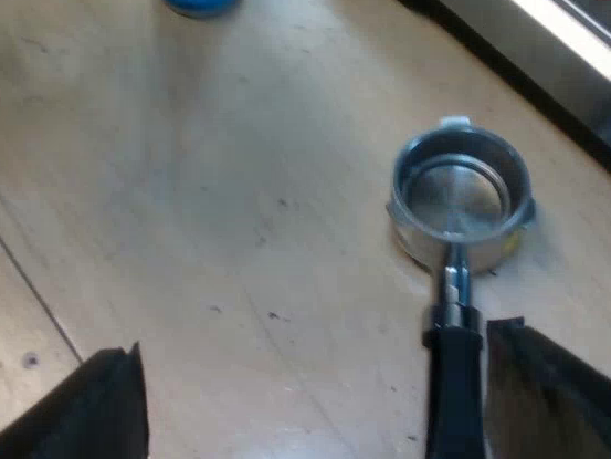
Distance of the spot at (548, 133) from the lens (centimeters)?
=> Close to 34.9 cm.
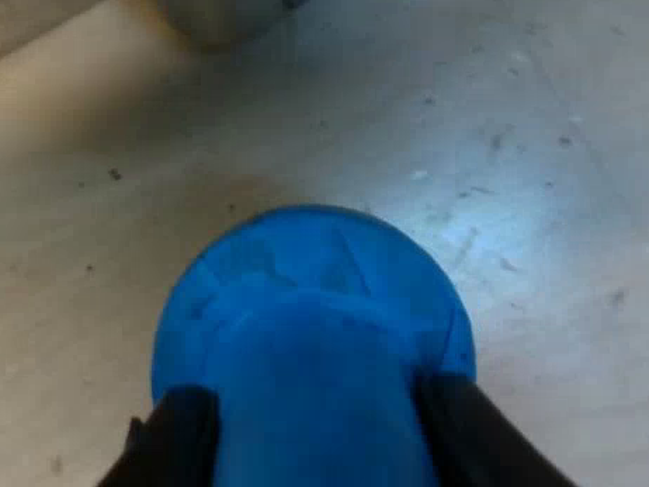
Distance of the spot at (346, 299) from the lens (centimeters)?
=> Close to 11.9 cm.
